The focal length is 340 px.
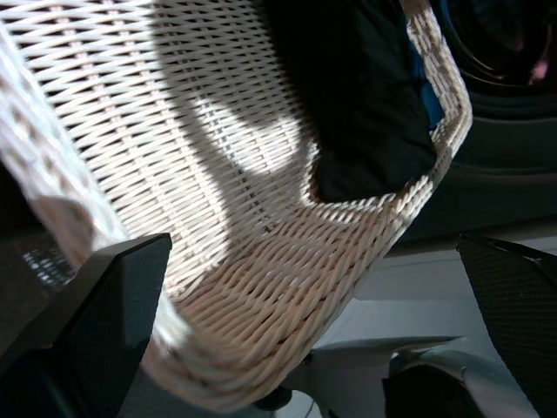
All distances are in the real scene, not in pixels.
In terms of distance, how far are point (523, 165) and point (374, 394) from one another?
321 mm

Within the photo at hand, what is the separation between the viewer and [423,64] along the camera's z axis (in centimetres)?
32.4

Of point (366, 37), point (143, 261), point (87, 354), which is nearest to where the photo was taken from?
point (87, 354)

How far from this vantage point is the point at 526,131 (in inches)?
15.74

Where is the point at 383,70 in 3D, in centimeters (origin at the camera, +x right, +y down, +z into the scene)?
(7.6, -10.2, 24.6)

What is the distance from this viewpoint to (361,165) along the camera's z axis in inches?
10.13

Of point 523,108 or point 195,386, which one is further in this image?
point 523,108

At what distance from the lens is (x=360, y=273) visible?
0.198 m

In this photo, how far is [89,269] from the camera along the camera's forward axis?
8.0cm

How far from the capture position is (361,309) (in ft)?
2.144

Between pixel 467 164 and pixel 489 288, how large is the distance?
16.33 inches

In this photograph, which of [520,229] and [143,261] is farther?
[520,229]

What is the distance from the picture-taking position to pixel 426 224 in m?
0.524

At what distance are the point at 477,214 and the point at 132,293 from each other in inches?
19.50

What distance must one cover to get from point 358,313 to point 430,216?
0.251 metres

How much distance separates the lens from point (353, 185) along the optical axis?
0.259 metres

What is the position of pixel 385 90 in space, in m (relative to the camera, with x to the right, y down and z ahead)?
(0.078, -0.089, 0.248)
